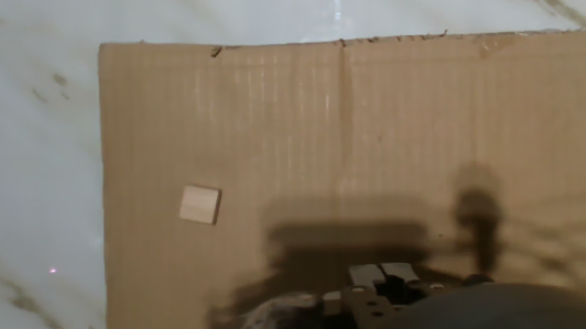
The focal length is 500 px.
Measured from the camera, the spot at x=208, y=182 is 0.306 m away.
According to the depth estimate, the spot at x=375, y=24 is 0.310 m from the camera.
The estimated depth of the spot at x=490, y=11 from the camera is 0.308 m.
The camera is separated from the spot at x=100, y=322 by 0.310 m.
